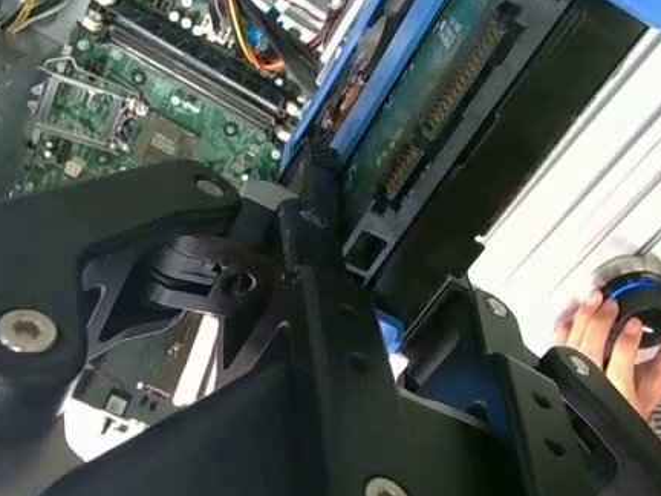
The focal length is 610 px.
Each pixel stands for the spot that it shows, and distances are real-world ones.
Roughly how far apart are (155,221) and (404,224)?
0.173ft

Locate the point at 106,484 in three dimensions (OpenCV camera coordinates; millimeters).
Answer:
(-22, 23, 60)

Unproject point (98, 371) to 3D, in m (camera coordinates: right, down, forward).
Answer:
(-0.159, 0.084, 0.416)

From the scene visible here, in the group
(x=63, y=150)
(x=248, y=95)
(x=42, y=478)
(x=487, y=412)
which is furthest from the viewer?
(x=63, y=150)

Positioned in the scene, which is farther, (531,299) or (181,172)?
(531,299)

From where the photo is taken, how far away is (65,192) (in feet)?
0.293

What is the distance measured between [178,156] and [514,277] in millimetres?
304

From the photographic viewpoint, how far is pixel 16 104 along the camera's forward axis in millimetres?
405

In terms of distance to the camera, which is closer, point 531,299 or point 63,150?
point 63,150

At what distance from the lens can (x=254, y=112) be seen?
0.439m

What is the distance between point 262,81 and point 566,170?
0.249 metres

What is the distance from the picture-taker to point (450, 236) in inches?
4.97

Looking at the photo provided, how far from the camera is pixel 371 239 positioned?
5.15 inches

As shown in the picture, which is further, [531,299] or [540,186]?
[531,299]

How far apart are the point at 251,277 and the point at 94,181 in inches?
1.22

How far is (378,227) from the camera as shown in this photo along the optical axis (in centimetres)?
12.6

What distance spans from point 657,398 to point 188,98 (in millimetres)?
465

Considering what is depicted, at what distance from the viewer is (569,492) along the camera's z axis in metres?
0.077

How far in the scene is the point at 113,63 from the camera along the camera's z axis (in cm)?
43.3

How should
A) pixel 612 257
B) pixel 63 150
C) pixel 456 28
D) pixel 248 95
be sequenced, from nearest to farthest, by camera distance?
pixel 456 28 < pixel 248 95 < pixel 63 150 < pixel 612 257

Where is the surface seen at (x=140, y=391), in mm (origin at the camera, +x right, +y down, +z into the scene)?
(-135, 102, 432)

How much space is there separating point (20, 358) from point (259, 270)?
0.049m

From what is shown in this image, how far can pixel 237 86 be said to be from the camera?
0.426 m
